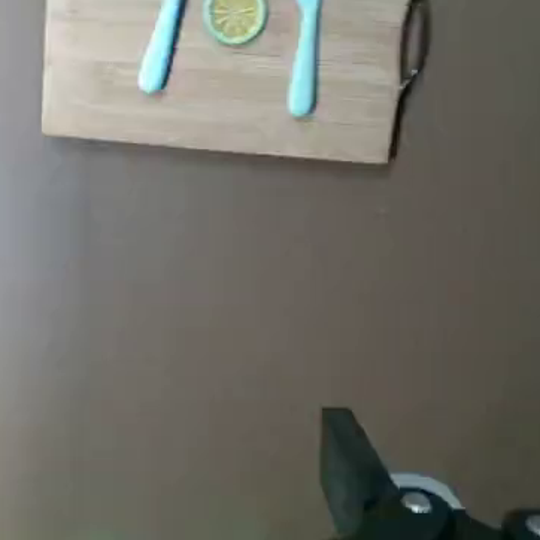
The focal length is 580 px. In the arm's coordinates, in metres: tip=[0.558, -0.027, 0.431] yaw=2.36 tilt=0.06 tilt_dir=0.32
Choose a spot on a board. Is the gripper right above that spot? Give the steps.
Board: pixel (103, 15)
Spot straight below the gripper: (190, 196)
Offset right in the image ≈ -0.077 m
Offset up in the image ≈ 0.167 m
Image right, in the arm's axes = (cos(yaw), sin(yaw)) = (cos(2.36), sin(2.36)) = (-0.710, 0.704)
Image up, in the arm's axes = (-sin(yaw), cos(yaw)) = (-0.704, -0.710)
Move = offset right · image right + offset up · image up = -0.077 · (-0.710, 0.704) + 0.167 · (-0.704, -0.710) = (-0.063, -0.173) m
New position = tip + move = (0.558, -0.027) + (-0.063, -0.173) = (0.495, -0.200) m
Length of the move = √((-0.063)² + (-0.173)²) = 0.184 m
Lined up (within 0.02 m)? 0.184 ≥ 0.02, so no
